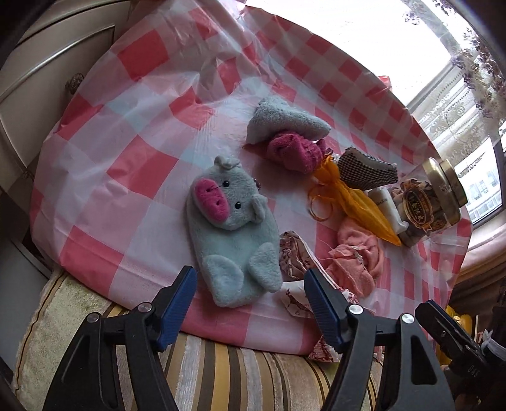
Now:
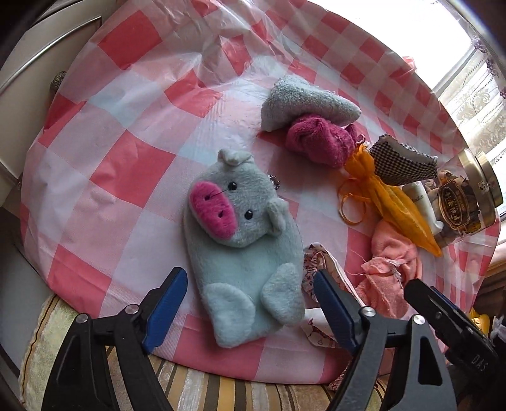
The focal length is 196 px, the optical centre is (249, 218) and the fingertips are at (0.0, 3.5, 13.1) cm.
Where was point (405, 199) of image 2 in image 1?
[367, 199]
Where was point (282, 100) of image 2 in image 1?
[265, 118]
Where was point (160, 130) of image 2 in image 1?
[165, 137]
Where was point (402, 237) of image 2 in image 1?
[364, 230]
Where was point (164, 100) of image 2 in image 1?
[169, 112]
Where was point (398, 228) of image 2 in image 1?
[360, 222]
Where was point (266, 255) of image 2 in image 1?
[250, 237]
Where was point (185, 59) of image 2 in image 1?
[186, 77]
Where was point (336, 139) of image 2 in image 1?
[307, 151]
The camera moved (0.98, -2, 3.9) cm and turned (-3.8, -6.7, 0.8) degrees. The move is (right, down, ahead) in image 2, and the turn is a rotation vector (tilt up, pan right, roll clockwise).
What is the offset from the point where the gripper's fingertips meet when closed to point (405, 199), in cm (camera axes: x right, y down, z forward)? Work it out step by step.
Same point in image 1: (367, 199)
Lens distortion: noticeable, but triangulation still works here
With the camera's turn undone = (367, 199) rotated by (3.8, 6.7, -0.8) degrees = (402, 182)
Parallax in y = 182 - 199 = -17 px
Pixels from centre = 182 - 218 = -36 px
Depth = (focal length * move down - pixels from centre * move ahead) / parallax = (196 * (-2) - (-36) * 3.9) / (-17) = (-392 - (-140.4)) / (-17) = -251.6 / (-17) = 14.8 cm
Right of the camera ~ 15.6 cm
Down from the camera ~ -1.9 cm
From the fingertips = (right, down, depth) - fingertips = (15.6, -1.9, 14.8) - (0.0, 3.5, 13.1) = (15.6, -5.4, 1.7) cm
Between the fingers? no
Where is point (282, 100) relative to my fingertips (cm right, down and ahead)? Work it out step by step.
Same point in image 1: (265, 118)
Lens distortion: too large to triangulate
Estimated depth ~ 15.7 cm
Right of the camera ~ 3.1 cm
Down from the camera ~ -11.1 cm
From the fingertips = (right, down, depth) - fingertips = (3.1, -11.1, 15.7) - (0.0, 3.5, 13.1) = (3.1, -14.6, 2.6) cm
Between the fingers? no
